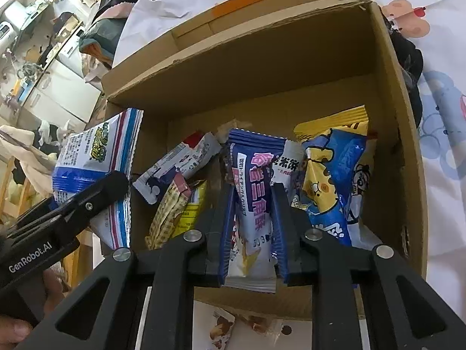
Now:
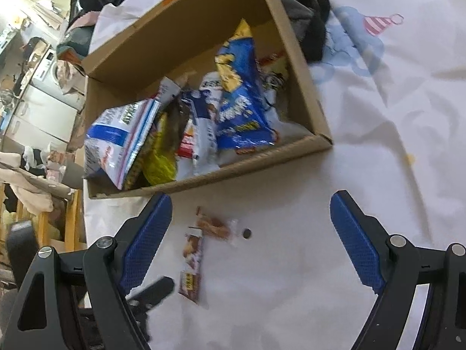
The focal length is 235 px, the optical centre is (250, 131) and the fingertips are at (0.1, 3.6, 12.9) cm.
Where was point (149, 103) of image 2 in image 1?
[186, 161]
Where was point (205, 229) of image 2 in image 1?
[239, 317]
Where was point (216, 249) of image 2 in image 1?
[246, 338]
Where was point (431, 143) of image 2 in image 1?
out of view
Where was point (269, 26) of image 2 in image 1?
[358, 83]
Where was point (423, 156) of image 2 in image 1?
out of view
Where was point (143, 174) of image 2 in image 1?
[171, 239]
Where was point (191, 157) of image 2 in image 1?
[245, 259]
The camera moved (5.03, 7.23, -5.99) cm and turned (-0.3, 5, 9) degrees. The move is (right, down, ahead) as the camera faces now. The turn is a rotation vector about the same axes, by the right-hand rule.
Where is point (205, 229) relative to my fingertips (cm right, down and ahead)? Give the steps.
Same point in image 1: (239, 317)
Lens distortion: too large to triangulate
Estimated depth ≈ 23.5 cm
Right of the camera ≈ -4.9 cm
Down from the camera ≈ 10.6 cm
From the fingertips = (right, down, depth) − fingertips = (-4.9, 10.6, 23.5) − (0.1, 3.6, 12.9) = (-5.0, 7.0, 10.6) cm
Between the fingers? no
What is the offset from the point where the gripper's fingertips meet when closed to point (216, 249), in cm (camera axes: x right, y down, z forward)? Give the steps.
Same point in image 1: (246, 338)
Lens distortion: too large to triangulate
Estimated depth ≈ 22.4 cm
Right of the camera ≈ -3.7 cm
Down from the camera ≈ 12.5 cm
From the fingertips = (right, down, depth) − fingertips = (-3.7, 12.5, 22.4) − (0.1, 3.6, 12.9) = (-3.8, 8.9, 9.5) cm
Between the fingers? no
